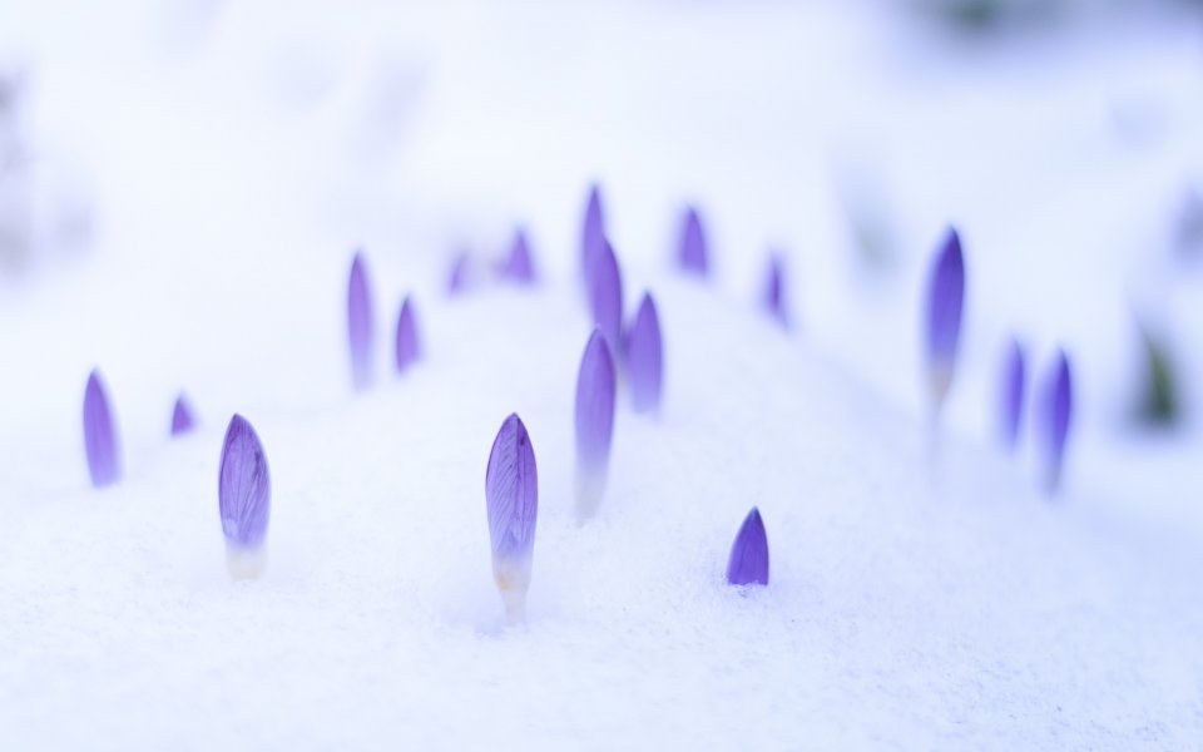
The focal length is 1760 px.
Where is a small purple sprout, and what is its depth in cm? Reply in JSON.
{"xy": [513, 511], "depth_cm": 39.3}
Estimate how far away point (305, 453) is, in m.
0.462
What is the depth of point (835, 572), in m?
0.444
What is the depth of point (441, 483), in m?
0.443
